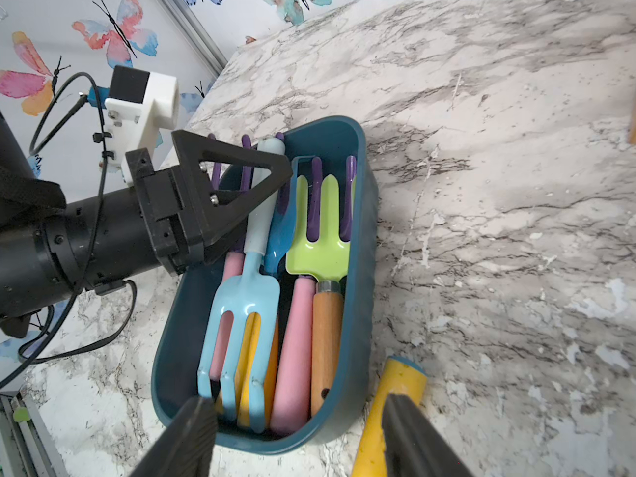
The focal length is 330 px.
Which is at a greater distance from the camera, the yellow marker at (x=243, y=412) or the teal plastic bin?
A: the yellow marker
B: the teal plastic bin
B
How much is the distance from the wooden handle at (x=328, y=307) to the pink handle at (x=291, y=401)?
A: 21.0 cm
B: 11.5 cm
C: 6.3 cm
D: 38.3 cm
C
